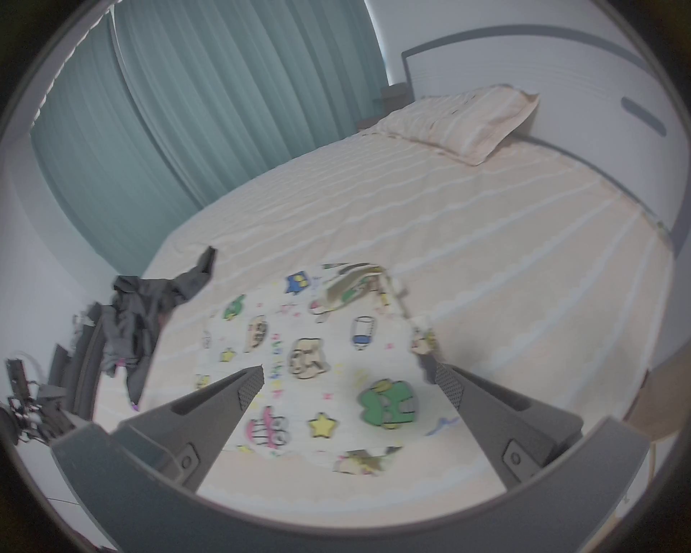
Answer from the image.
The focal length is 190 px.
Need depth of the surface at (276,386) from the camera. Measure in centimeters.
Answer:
16.3 centimeters.
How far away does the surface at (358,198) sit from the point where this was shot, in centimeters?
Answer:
40.5 centimeters.
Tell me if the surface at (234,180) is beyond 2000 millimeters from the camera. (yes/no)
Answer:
No.
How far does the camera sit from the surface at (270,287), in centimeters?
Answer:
27.5 centimeters.
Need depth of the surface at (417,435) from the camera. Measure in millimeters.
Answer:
119 millimeters.
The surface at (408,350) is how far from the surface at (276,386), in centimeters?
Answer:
13.5 centimeters.
